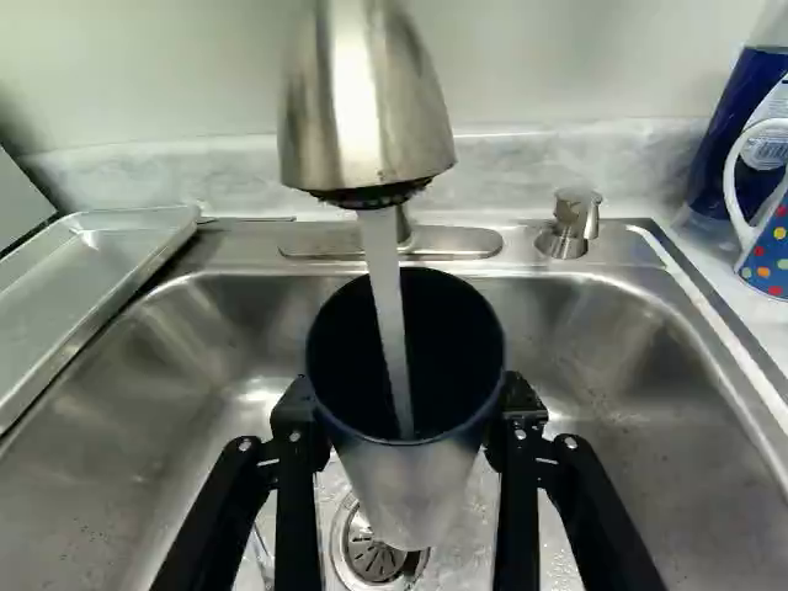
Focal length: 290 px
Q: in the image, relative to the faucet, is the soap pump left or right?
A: Right.
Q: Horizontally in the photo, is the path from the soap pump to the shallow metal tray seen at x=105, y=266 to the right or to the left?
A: Left.
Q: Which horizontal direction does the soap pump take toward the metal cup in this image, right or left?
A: Left.
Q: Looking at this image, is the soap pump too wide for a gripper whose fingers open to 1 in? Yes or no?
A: Yes.
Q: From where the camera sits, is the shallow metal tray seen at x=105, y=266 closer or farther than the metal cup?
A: Farther.
